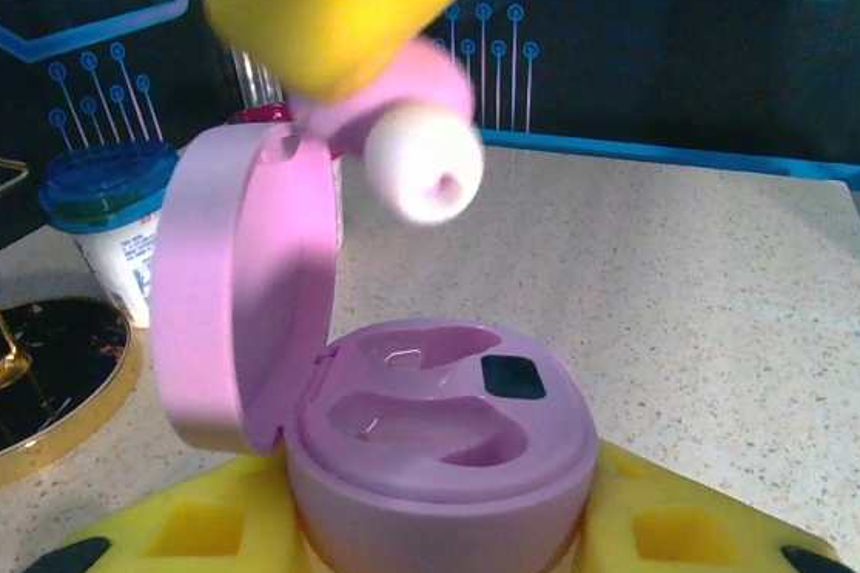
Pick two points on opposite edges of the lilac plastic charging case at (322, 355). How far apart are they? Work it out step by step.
True span: about 6.3 cm
Edges: (163, 208), (553, 567)
Span in pixels = sqrt((553 - 163)^2 + (567 - 208)^2) = 530 px
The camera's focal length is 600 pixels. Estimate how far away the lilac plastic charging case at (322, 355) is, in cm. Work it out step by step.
Distance = focal length * true span / span in pixels = 600 * 6.3 / 530 = 7.1 cm
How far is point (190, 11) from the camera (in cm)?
69.3
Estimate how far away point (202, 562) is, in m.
0.06
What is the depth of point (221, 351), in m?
0.06
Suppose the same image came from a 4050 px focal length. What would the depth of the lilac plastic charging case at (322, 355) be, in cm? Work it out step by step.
Distance = focal length * true span / span in pixels = 4050 * 6.3 / 530 = 48.1 cm
